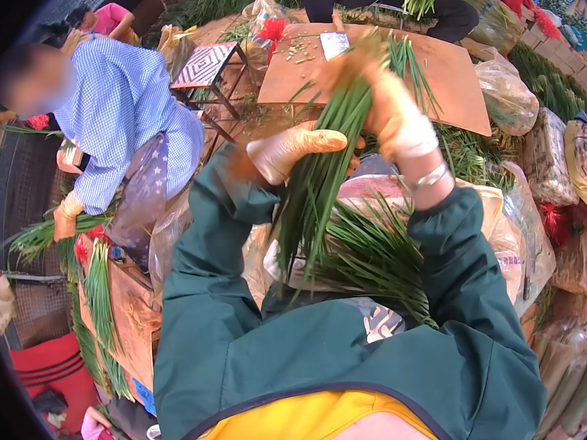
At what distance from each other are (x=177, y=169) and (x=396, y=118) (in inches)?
24.48

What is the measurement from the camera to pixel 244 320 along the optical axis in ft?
0.88

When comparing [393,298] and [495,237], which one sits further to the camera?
[495,237]

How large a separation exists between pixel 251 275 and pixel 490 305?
1.887 ft

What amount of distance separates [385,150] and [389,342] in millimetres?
215

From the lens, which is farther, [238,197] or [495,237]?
[495,237]

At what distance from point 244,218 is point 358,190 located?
10.32 inches

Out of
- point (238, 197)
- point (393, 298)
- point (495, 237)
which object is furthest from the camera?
point (495, 237)

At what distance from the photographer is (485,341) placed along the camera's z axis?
13.8 centimetres

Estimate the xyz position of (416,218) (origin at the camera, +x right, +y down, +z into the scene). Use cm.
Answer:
(16.3, -0.1, 26.8)

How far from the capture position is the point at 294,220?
12.39 inches

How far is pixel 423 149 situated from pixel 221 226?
0.26m

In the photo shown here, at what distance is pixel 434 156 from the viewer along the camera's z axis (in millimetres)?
218

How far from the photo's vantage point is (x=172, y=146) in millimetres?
576

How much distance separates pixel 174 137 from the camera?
1.881 ft

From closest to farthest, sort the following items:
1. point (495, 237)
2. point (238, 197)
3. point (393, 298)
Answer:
1. point (238, 197)
2. point (393, 298)
3. point (495, 237)

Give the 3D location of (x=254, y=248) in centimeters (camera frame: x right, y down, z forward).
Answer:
(-11.2, 8.0, 62.7)

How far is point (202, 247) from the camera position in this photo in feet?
0.89

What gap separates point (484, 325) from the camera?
163 mm

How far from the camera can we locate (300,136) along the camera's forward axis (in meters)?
0.24

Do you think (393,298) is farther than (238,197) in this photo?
Yes

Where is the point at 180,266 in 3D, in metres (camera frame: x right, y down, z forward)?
(-0.157, 0.063, 0.280)

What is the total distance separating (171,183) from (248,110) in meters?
0.59
